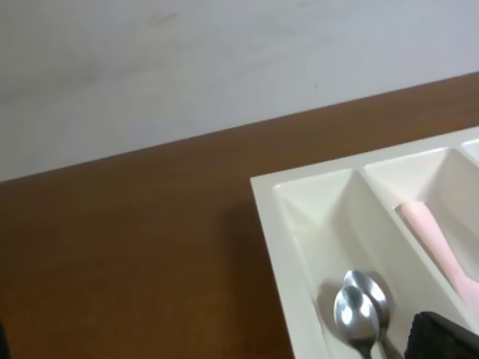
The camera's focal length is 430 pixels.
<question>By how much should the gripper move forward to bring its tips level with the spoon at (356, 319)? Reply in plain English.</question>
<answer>Still 136 millimetres.</answer>
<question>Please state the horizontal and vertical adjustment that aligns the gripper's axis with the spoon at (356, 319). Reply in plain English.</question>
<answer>Move 94 millimetres right and 123 millimetres down.</answer>
